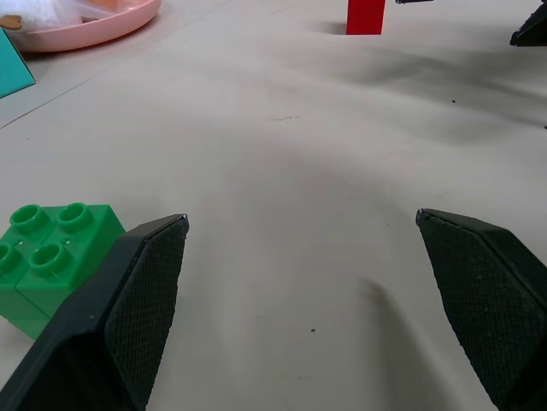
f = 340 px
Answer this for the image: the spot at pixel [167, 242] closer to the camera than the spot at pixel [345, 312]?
yes

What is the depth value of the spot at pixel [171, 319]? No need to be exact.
86 millimetres

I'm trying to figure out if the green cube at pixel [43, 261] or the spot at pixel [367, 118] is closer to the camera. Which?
the green cube at pixel [43, 261]

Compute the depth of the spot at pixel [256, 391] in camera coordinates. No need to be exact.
98 millimetres

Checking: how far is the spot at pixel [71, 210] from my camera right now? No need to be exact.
111 millimetres

